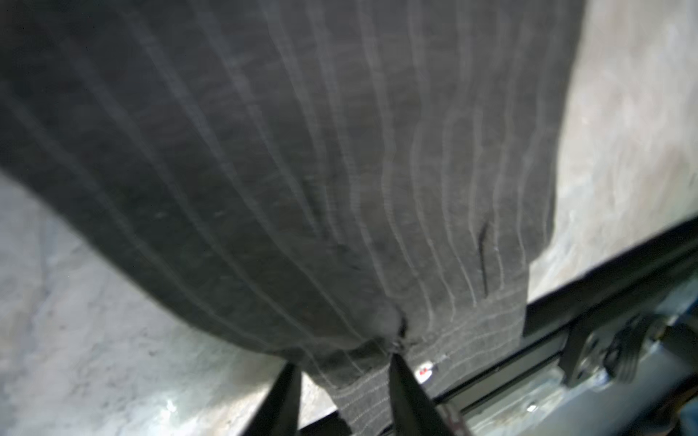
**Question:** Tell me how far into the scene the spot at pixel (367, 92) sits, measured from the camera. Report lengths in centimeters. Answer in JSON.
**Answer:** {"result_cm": 5.4}

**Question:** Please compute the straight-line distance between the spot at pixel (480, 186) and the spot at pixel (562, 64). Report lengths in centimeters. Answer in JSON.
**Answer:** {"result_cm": 4.4}

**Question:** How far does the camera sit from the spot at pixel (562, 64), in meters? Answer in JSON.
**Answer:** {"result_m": 0.079}

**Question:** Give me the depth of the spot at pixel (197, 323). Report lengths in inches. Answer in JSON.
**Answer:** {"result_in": 2.8}

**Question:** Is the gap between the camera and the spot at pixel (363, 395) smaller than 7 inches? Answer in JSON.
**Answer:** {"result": true}

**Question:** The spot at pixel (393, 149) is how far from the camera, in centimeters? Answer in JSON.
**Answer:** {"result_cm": 6.2}

